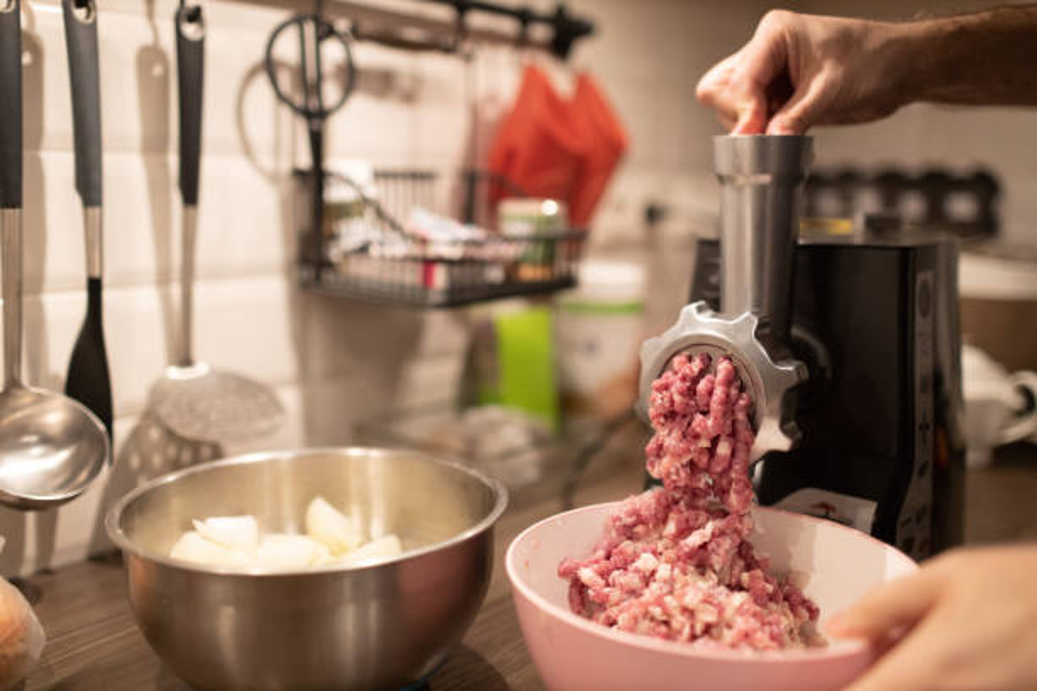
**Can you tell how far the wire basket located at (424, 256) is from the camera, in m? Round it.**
1.2 meters

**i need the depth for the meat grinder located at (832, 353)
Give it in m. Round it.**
0.9 meters

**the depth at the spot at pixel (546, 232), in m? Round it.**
1.3 meters

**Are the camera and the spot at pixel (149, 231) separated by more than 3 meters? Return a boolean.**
false

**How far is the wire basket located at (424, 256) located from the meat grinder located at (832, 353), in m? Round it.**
0.4 meters

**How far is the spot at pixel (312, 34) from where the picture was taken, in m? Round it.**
1.3 meters

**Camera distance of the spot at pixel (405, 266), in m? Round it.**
1.3 meters

